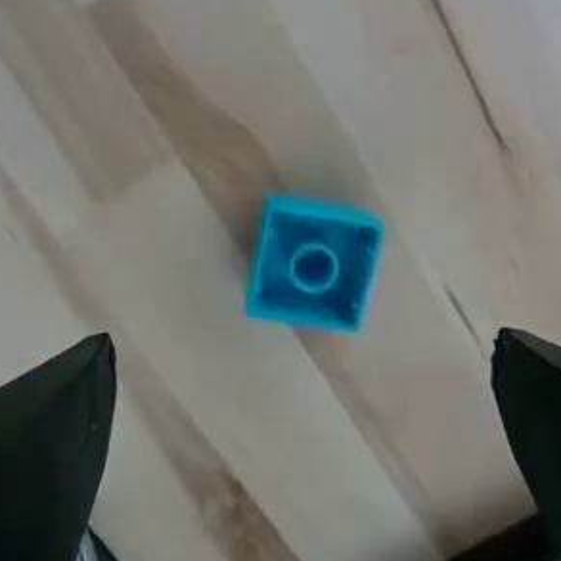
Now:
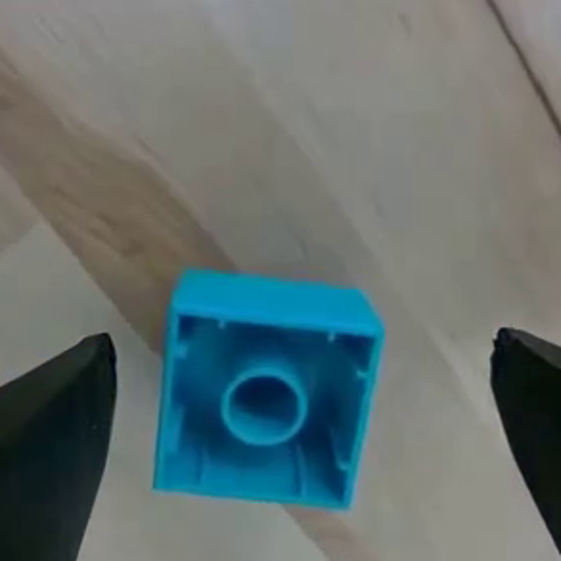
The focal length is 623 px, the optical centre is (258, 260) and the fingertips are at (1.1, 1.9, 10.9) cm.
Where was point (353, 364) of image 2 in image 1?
[365, 245]
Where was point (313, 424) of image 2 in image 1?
[340, 279]
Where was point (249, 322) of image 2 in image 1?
[311, 220]
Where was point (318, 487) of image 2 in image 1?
[339, 320]
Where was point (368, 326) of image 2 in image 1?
[376, 224]
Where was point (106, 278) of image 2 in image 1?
[213, 196]
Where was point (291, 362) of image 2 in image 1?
[329, 250]
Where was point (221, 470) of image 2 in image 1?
[283, 314]
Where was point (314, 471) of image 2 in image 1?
[339, 318]
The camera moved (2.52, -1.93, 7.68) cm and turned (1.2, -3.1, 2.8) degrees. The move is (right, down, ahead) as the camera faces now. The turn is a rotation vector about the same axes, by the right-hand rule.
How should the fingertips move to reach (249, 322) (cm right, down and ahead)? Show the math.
In image 1: (311, 220)
Lens distortion: small
Without the rotation = (311, 220) rotated by (-1.2, 3.1, -2.8) degrees = (343, 230)
Parallax in x = 343 - 249 = 94 px
Pixels from centre = 343 - 258 = 85 px
Depth = (focal length * move right - pixels from centre * move ahead) / parallax = (623 * 2.52 - 85 * 7.68) / 94 = (1569.96 - 652.8) / 94 = 917.16 / 94 = 9.8 cm
Right of the camera = (x - centre x) * depth / focal length = (249 - 258) * 9.8 / 623 = -0.1 cm
Down from the camera = (y - centre y) * depth / focal length = (322 - 260) * 9.8 / 623 = 1.0 cm
Offset = (right, down, depth) - fingertips = (-0.1, 1.0, 9.8) - (1.1, 1.9, 10.9) = (-1.2, -0.9, -1.1) cm
Between the fingers? maybe
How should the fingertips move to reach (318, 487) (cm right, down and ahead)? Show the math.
In image 1: (339, 320)
Lens distortion: small
Without the rotation = (339, 320) rotated by (-1.2, 3.1, -2.8) degrees = (377, 329)
Parallax in y = 329 - 487 = -158 px
Pixels from centre = 329 - 260 = 69 px
Depth = (focal length * move down - pixels from centre * move ahead) / parallax = (623 * (-1.93) - 69 * 7.68) / (-158) = (-1202.39 - 529.92) / (-158) = -1732.31 / (-158) = 11.0 cm
Right of the camera = (x - centre x) * depth / focal length = (318 - 258) * 11.0 / 623 = 1.1 cm
Down from the camera = (y - centre y) * depth / focal length = (487 - 260) * 11.0 / 623 = 4.0 cm
Offset = (right, down, depth) - fingertips = (1.1, 4.0, 11.0) - (1.1, 1.9, 10.9) = (0.0, 2.1, 0.1) cm
Between the fingers? no
